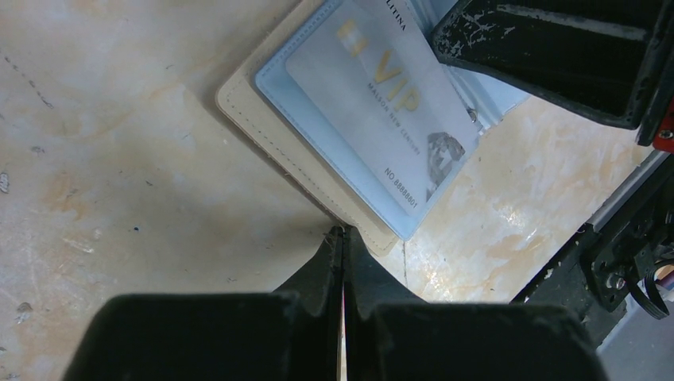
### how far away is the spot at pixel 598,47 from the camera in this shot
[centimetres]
approximately 9.7cm

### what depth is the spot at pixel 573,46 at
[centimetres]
approximately 10.2cm

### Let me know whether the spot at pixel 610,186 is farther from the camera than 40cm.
no

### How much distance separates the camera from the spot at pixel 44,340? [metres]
approximately 0.115m

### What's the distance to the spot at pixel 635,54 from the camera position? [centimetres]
approximately 9.1cm

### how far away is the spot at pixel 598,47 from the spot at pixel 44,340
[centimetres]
approximately 19.8cm

